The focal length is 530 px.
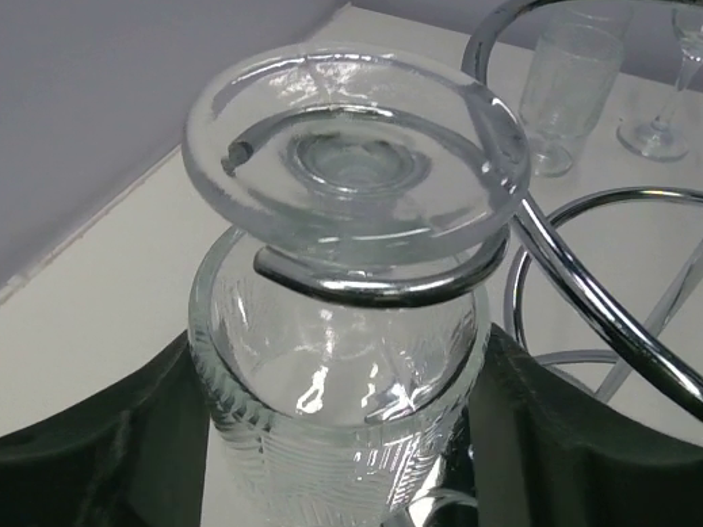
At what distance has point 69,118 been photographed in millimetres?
377

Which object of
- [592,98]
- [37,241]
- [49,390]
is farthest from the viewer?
[592,98]

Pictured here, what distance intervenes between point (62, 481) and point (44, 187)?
1.200 feet

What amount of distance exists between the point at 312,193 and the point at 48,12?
0.334m

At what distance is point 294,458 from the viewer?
11.4 centimetres

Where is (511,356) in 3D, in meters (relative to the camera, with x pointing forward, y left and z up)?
(0.112, -0.035, -0.020)

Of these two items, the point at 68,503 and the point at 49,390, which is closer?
the point at 68,503

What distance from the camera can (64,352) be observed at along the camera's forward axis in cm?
33.3

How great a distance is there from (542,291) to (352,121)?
1.022ft

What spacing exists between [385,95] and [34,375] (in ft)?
1.009

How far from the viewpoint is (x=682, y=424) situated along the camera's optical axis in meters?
0.308

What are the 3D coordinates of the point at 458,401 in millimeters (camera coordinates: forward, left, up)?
(115, -24, -30)

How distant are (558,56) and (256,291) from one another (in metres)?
0.374

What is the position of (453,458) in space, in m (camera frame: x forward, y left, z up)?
(0.273, -0.053, -0.102)

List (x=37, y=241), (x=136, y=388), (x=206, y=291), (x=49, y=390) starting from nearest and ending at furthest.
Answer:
1. (x=136, y=388)
2. (x=206, y=291)
3. (x=49, y=390)
4. (x=37, y=241)

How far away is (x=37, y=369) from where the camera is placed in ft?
1.065

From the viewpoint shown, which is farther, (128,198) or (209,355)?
(128,198)

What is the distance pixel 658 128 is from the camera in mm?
524

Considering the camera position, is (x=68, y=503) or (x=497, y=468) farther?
(x=497, y=468)

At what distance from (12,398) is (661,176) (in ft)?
1.763

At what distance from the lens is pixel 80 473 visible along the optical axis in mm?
70

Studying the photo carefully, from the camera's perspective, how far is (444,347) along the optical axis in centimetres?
12.0

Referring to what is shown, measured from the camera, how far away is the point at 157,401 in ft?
0.318
